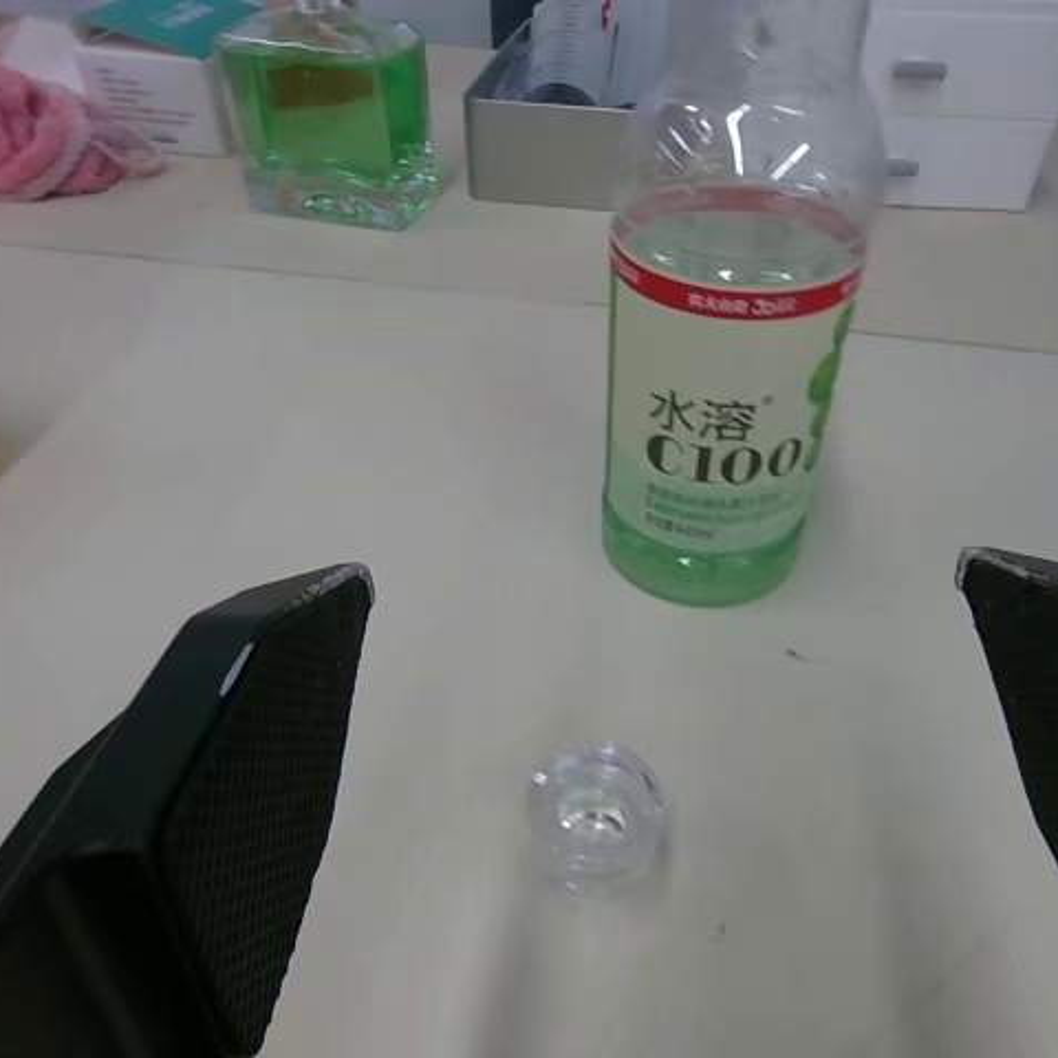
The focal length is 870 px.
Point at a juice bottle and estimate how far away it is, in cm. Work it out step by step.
Position in the image: (728, 378)
Endpoints: (611, 266), (850, 319)
Apparent size = √((850 − 611)² + (319 − 266)²) = 245 px
Real size ≈ 5.9 cm
Distance from the camera = focal length × real size / apparent size = 870 × 5.9 / 245 = 21.0 cm
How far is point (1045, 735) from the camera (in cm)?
8.5
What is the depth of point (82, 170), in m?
0.462
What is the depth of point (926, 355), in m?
0.345
